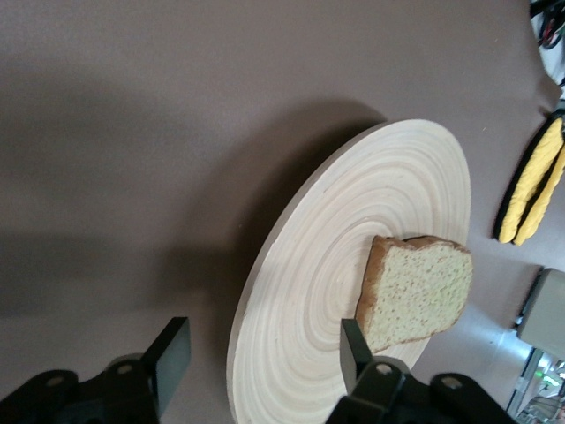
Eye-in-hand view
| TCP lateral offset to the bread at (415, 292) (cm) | right 14.0 |
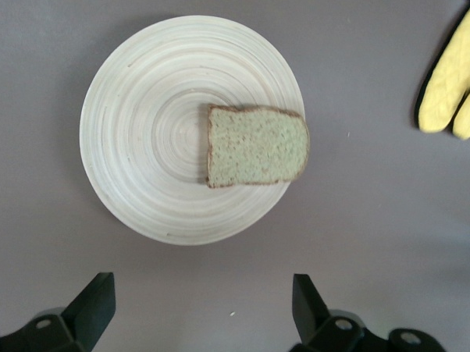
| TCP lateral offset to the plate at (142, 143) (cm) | left 9.6 |
